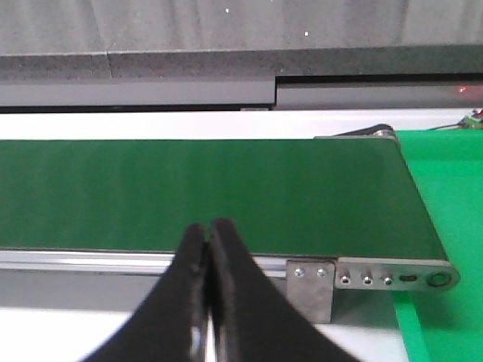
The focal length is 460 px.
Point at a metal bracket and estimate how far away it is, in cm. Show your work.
Position in the image: (310, 277)
Edge pixels: (286, 291), (333, 291)
Span in the image = 333 - 286 = 47 px
Actual span ≈ 3.3 cm
Distance = focal length × actual span / span in the image = 460 × 3.3 / 47 = 32.3 cm
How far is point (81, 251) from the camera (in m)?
0.343
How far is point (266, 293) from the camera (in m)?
0.079
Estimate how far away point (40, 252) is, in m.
0.346
